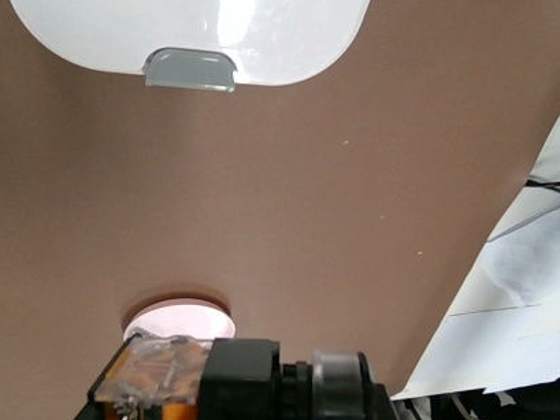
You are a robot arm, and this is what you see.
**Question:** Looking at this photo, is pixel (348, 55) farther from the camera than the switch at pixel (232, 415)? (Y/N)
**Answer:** Y

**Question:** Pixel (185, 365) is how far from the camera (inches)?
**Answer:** 5.2 in

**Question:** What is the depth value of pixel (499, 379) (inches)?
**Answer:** 53.2 in

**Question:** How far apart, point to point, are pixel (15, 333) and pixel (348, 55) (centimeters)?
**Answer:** 65.7 cm

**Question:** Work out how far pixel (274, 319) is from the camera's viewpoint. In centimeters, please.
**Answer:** 93.1 cm

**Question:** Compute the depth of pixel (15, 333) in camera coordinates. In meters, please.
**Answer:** 0.823 m

